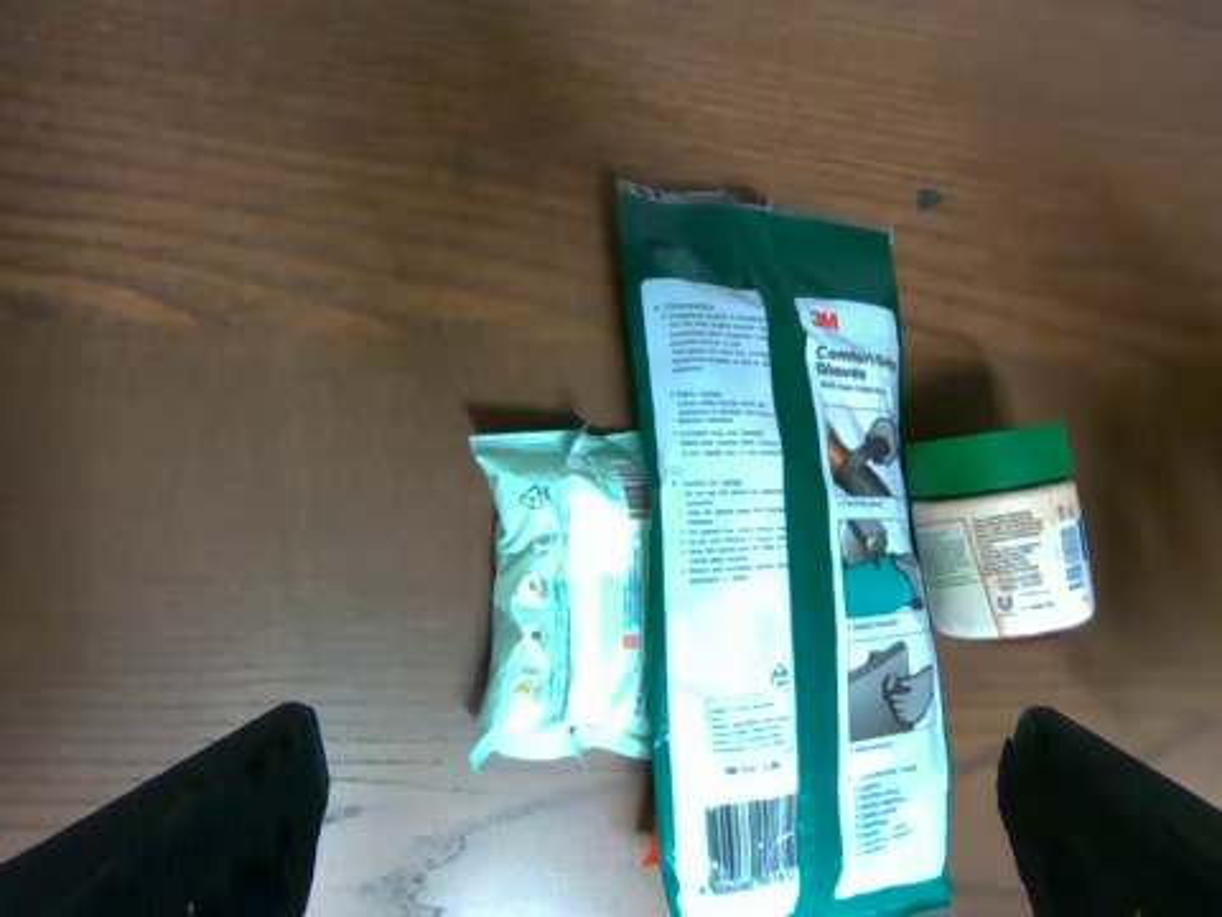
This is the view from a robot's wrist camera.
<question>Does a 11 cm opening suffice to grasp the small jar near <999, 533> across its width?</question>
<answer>Yes</answer>
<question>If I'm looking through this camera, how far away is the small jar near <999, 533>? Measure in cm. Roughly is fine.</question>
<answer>32 cm</answer>
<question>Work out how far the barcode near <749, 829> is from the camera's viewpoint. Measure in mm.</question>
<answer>291 mm</answer>
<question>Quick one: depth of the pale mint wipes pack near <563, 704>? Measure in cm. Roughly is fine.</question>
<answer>30 cm</answer>
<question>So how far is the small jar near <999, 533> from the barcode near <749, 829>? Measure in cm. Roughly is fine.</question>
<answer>15 cm</answer>
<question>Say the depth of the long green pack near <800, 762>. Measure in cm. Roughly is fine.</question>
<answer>30 cm</answer>
